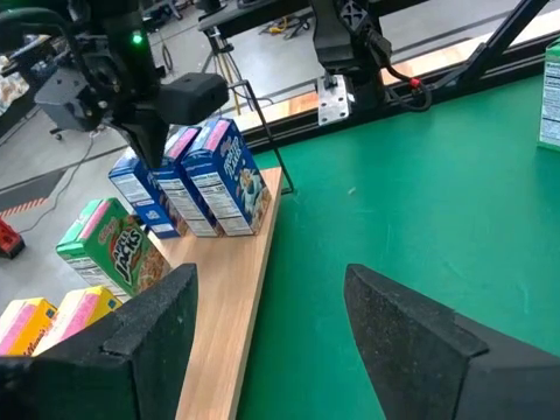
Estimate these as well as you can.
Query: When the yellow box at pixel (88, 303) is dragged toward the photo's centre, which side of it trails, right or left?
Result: left
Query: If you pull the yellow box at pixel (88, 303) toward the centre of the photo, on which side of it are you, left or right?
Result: right
